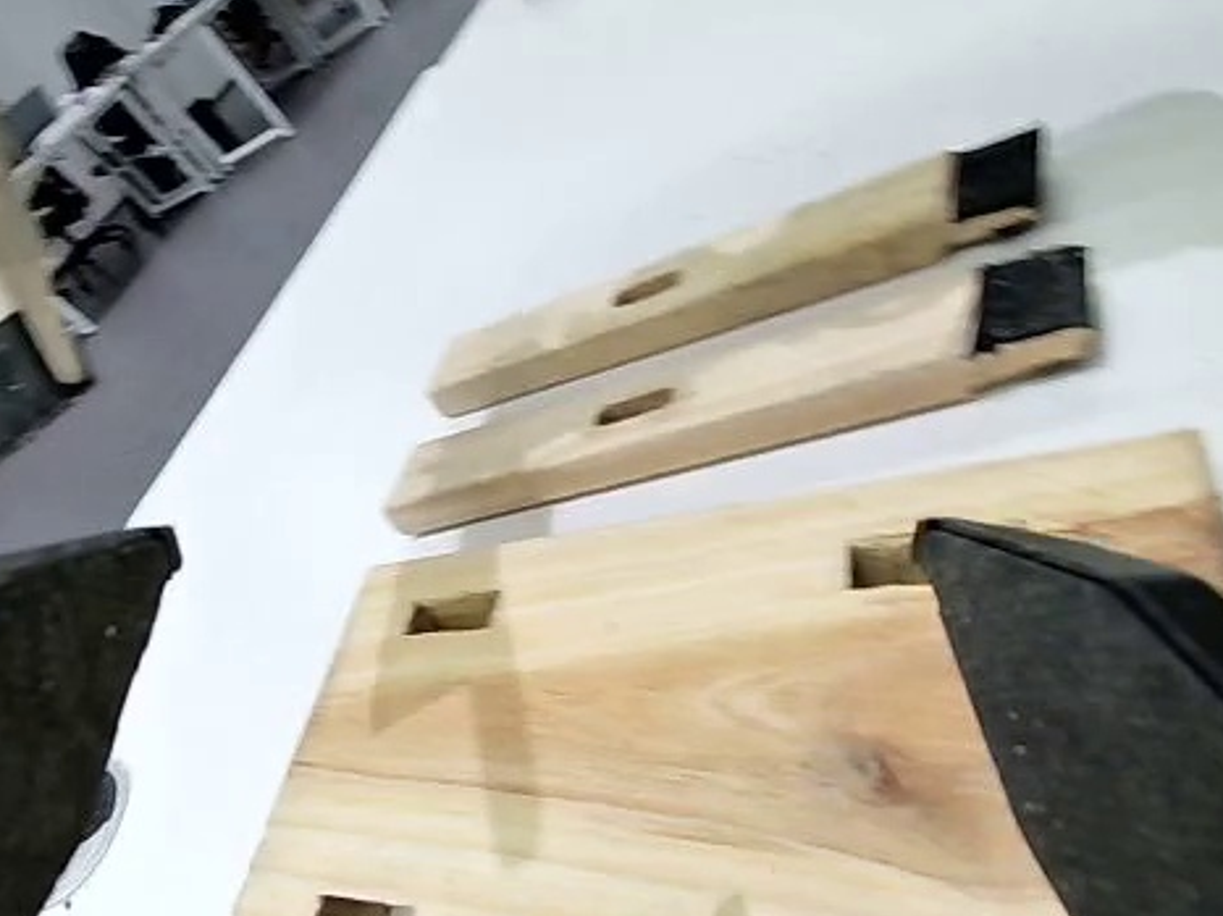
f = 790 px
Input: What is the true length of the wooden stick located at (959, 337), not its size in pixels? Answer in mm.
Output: 244 millimetres
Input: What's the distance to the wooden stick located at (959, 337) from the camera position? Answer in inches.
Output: 8.4 inches
